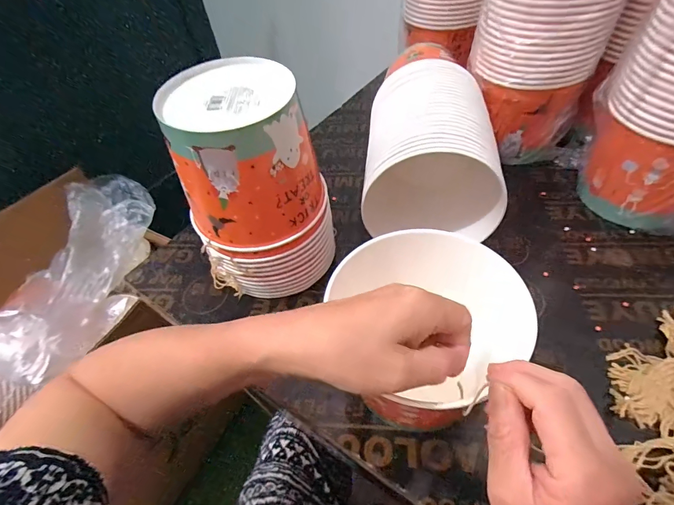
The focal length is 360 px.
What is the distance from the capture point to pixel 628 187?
0.455 m

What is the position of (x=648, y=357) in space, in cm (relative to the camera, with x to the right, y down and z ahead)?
(32.7, 11.1, 36.6)

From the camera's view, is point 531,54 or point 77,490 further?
point 531,54

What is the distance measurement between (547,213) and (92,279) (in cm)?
84.8

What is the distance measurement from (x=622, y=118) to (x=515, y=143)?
163mm

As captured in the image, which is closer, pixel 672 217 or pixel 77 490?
pixel 77 490

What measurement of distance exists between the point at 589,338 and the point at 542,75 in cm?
34.1

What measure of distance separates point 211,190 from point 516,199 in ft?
1.450

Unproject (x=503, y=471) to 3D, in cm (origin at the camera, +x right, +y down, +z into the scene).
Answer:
(9.3, 12.3, 19.3)

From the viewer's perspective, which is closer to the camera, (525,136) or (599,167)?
(599,167)

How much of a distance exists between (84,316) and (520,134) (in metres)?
0.839

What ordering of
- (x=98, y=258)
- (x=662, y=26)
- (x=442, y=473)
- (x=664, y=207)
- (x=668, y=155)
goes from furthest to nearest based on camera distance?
(x=98, y=258), (x=664, y=207), (x=668, y=155), (x=662, y=26), (x=442, y=473)

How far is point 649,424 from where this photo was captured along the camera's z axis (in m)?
0.328

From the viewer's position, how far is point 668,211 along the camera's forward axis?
0.456 m

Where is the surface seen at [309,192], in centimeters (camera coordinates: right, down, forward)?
(-3.0, -6.5, 40.0)

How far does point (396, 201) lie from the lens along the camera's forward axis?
59.8cm

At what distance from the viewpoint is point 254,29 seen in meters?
0.923

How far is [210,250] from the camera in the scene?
430 millimetres

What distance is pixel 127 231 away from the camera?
0.833 meters

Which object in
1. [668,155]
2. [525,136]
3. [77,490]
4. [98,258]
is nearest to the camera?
[77,490]

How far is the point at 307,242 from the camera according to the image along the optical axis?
43.2 cm

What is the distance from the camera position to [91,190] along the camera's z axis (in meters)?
0.903

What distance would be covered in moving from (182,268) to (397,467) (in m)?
0.401
